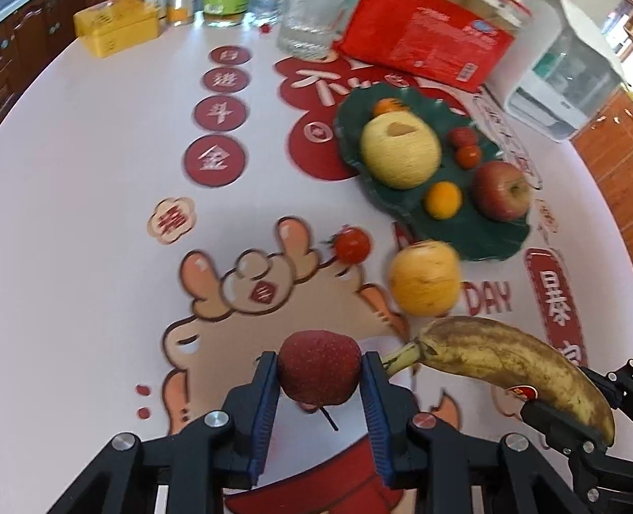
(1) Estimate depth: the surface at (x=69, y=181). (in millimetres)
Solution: Estimated at 204 mm.
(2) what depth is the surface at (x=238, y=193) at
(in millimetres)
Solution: It's 238 mm away.
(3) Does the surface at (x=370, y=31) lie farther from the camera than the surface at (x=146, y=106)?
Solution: yes
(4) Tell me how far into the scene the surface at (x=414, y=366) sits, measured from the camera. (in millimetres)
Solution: Maybe 210 mm.
